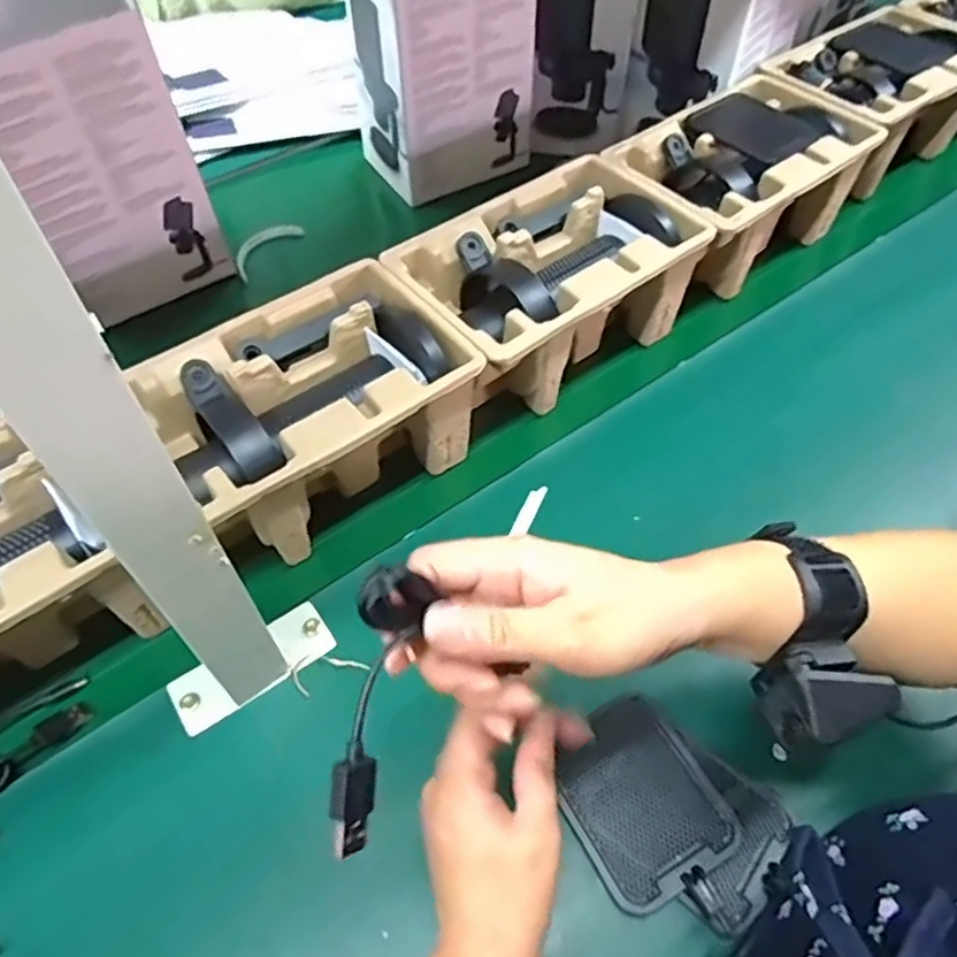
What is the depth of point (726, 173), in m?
0.63
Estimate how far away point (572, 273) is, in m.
0.54
